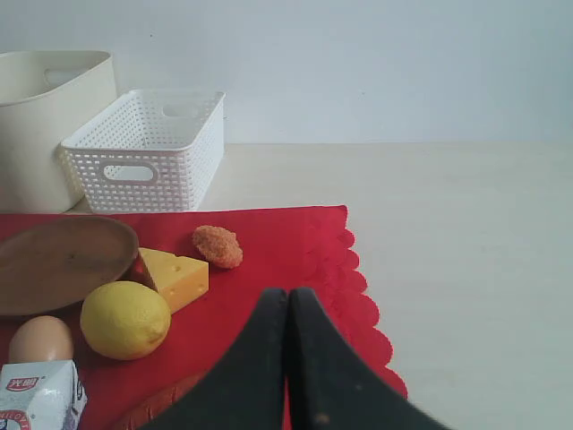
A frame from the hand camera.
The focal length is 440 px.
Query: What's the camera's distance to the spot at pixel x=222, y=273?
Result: I'd say 16.4 in.
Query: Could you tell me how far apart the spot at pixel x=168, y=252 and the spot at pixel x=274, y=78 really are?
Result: Somewhere around 12.6 in.
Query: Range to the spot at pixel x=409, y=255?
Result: I'd estimate 17.6 in.
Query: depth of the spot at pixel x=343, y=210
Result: 19.0 in or so.
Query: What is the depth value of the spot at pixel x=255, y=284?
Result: It's 15.9 in away.
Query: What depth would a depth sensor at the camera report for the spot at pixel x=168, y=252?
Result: Its depth is about 17.5 in.
